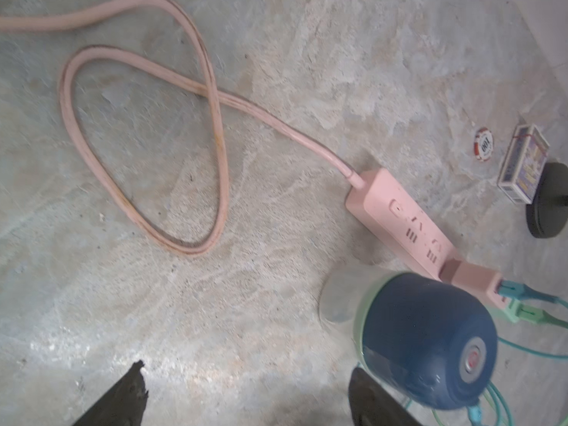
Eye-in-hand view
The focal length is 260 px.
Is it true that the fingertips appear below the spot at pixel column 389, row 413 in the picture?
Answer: No.
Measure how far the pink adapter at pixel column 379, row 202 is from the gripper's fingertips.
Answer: About 0.210 meters straight-line.
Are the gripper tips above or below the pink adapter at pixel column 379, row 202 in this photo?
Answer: In the photo, the gripper tips are below the pink adapter at pixel column 379, row 202.
